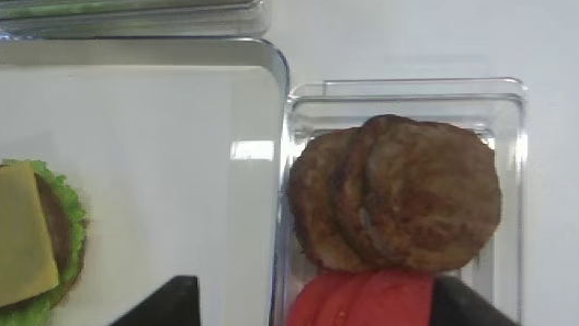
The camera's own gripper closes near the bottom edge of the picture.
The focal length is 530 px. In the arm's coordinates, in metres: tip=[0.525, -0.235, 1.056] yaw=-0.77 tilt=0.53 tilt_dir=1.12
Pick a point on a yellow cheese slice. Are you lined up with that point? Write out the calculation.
Yellow cheese slice: at (10, 267)
Spot straight below the gripper: (371, 290)
Gap right in the picture ≈ -0.216 m
Gap up in the picture ≈ 0.013 m
Picture right, in the arm's axes = (cos(yaw), sin(yaw)) = (cos(-0.77), sin(-0.77)) = (0.718, -0.696)
Picture up, in the arm's axes = (-sin(yaw), cos(yaw)) = (0.696, 0.718)
Move = gap right * picture right + gap up * picture up = -0.216 * (0.718, -0.696) + 0.013 * (0.696, 0.718) = (-0.146, 0.160) m
Goal = tip + move = (0.525, -0.235) + (-0.146, 0.160) = (0.379, -0.075) m
Distance to move = sqrt((-0.146)^2 + 0.160^2) = 0.217 m
Lined up (within 0.02 m)? 0.217 >= 0.02, so no
